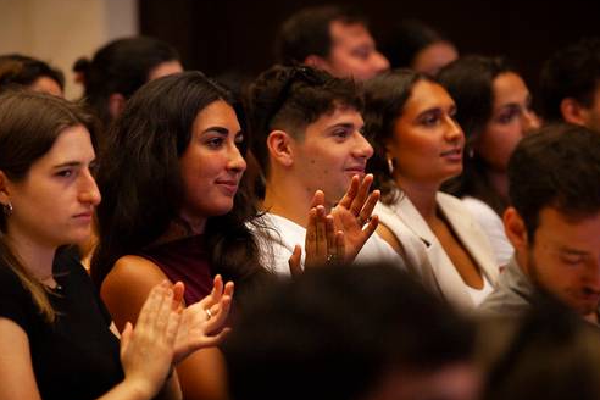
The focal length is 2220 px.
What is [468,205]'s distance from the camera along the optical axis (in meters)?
7.25

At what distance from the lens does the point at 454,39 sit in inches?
429

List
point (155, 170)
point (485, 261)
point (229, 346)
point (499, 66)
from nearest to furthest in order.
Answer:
point (229, 346) → point (155, 170) → point (485, 261) → point (499, 66)

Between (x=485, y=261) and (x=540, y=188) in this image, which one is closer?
(x=540, y=188)

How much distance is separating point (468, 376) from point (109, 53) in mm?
4742

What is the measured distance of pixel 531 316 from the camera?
298cm

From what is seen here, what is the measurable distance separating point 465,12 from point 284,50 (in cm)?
257

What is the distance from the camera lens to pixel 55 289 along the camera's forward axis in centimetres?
448

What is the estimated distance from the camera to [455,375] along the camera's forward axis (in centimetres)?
251

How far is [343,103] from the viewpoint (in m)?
5.97

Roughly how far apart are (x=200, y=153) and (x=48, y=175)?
2.63 feet

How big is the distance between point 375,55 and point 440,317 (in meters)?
6.03

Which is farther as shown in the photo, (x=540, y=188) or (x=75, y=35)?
(x=75, y=35)

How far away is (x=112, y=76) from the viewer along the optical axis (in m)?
7.08

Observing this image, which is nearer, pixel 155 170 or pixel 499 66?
pixel 155 170

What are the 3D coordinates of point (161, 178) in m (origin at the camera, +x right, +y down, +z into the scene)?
(-0.32, -0.05, 5.10)

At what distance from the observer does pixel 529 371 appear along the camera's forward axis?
114 inches

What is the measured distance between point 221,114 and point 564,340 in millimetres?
2465

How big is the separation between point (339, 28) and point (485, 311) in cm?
433

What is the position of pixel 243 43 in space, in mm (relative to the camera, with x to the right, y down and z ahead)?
(-286, -790, 11168)

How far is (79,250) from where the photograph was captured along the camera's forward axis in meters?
5.86

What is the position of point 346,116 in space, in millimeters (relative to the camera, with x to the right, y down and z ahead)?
(126, -224, 5953)

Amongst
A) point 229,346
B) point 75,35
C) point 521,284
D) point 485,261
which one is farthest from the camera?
point 75,35
